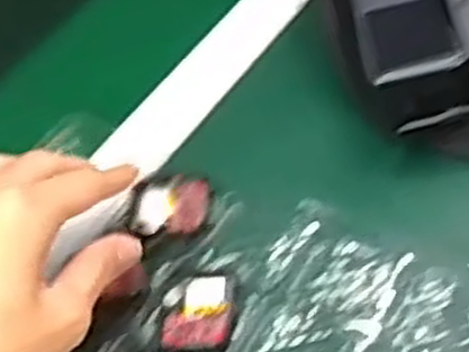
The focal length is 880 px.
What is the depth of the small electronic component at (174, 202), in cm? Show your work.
Edge pixels: (129, 207), (210, 207)
Actual size ≈ 4.3 cm
Apparent size = 210 - 129 = 81 px
Depth = focal length × actual size / apparent size = 880 × 4.3 / 81 = 46.7 cm
